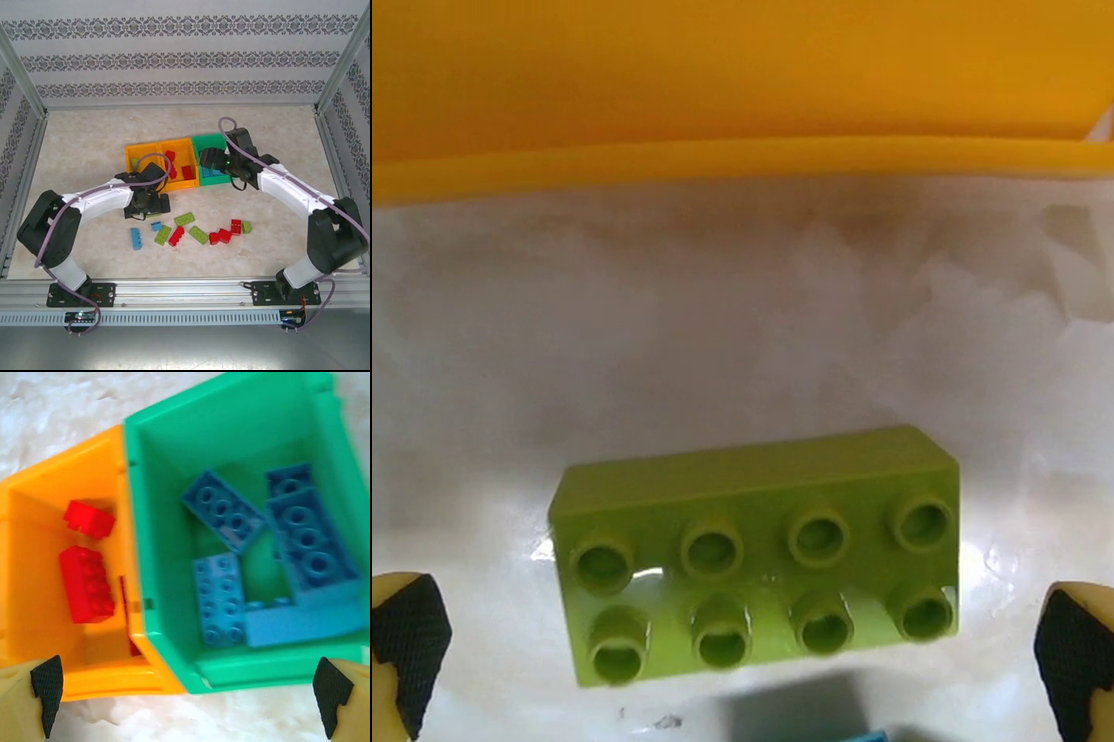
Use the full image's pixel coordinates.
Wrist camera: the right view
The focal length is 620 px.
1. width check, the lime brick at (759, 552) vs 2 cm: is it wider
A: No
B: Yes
B
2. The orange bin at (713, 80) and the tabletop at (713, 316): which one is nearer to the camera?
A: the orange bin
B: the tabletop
A
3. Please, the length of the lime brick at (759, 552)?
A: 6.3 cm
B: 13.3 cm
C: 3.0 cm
A
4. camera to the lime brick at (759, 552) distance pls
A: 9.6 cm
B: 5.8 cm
A
